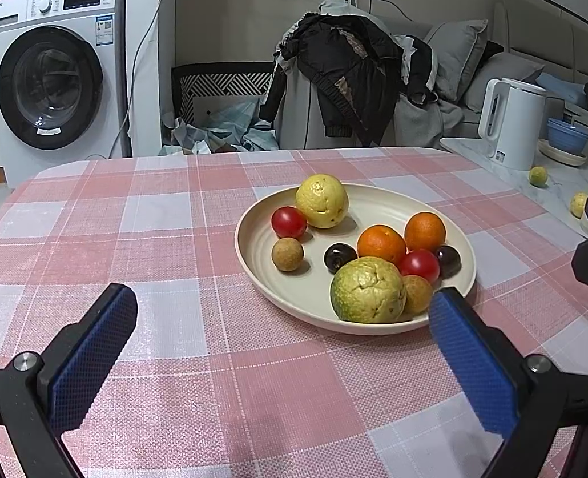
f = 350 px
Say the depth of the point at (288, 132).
About 139.0 cm
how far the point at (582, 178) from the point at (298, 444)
About 109.2 cm
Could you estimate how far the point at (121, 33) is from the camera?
About 98.1 cm
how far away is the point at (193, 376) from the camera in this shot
About 19.0 cm
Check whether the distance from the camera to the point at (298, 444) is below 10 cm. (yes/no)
No
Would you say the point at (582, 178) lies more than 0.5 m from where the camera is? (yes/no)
Yes
